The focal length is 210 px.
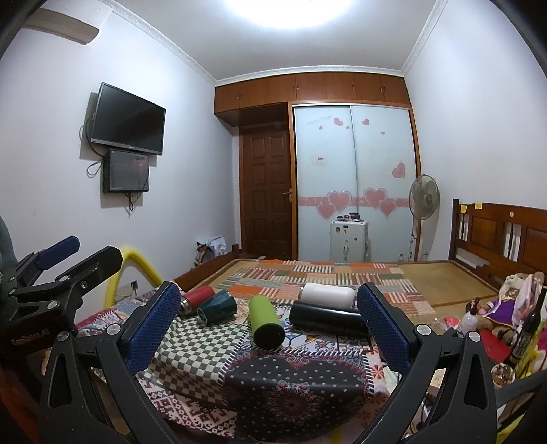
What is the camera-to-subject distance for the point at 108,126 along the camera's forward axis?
0.965 metres

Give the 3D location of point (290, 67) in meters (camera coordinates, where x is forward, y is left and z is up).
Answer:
(2.085, -0.289, 2.004)

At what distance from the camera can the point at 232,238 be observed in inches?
127.63

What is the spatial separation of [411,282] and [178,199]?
6.721 feet

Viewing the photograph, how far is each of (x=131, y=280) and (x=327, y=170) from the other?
222.0 cm

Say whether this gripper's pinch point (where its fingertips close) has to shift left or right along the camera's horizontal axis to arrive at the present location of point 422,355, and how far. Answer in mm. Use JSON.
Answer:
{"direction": "right", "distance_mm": 57}

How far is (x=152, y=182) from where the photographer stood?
1561mm

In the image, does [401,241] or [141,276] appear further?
[401,241]

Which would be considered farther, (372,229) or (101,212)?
(372,229)

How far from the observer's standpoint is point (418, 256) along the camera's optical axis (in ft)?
6.357

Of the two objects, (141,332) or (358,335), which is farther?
(358,335)

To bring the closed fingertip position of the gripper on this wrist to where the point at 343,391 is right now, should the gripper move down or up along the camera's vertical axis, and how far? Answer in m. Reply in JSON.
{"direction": "down", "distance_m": 0.228}

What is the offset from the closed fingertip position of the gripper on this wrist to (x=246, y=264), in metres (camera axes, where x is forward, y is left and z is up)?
(1.502, 0.166, -0.255)

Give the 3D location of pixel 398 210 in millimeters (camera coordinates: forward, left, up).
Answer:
(2082, -1504, 191)

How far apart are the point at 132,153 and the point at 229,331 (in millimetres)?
1405

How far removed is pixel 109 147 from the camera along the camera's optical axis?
1.035 m

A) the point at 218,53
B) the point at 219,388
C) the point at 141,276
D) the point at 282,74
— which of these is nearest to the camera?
the point at 219,388

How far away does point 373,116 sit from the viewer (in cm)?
201.3

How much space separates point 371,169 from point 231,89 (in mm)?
2072

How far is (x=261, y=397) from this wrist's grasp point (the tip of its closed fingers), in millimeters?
294

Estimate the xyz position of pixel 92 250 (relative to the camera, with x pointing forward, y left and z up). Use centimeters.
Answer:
(99.7, 111.2, -15.3)

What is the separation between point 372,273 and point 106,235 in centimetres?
180.1

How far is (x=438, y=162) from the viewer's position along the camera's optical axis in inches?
58.97

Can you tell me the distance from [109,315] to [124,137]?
47.06 inches

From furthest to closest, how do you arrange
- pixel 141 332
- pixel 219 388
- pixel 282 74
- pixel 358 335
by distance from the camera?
pixel 282 74
pixel 358 335
pixel 219 388
pixel 141 332

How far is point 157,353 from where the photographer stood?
0.342 meters

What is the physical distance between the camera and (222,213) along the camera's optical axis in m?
2.899
